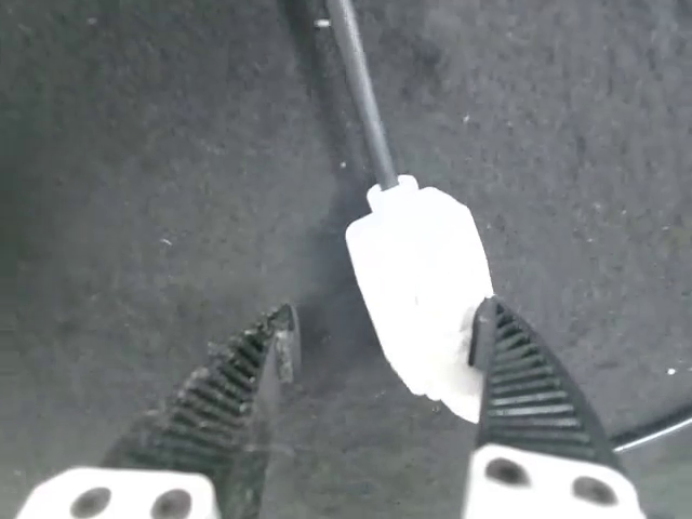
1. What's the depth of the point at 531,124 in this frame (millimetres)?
124 mm from the camera.
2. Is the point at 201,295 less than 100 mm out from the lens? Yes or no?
no
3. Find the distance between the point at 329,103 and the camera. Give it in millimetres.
Somewhere near 119 mm.
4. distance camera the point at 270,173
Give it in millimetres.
127 mm, roughly.
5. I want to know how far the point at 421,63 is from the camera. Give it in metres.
It's 0.116 m away.
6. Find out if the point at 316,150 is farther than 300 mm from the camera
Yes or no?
no
